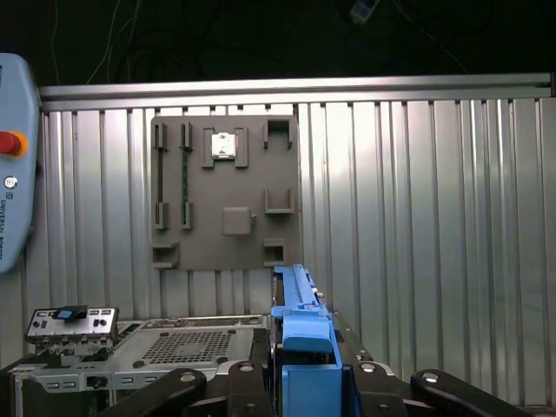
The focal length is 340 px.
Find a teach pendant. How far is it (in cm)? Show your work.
Pixel: (13, 165)
Opposite edges: (19, 56), (19, 254)
Apparent size = 254 - 56 = 198 px
Physical size ≈ 26.6 cm
Distance = focal length × physical size / apparent size = 340 × 26.6 / 198 = 45.7 cm
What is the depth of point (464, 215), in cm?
50.2
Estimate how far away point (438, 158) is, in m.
0.502
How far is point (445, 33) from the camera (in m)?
1.343
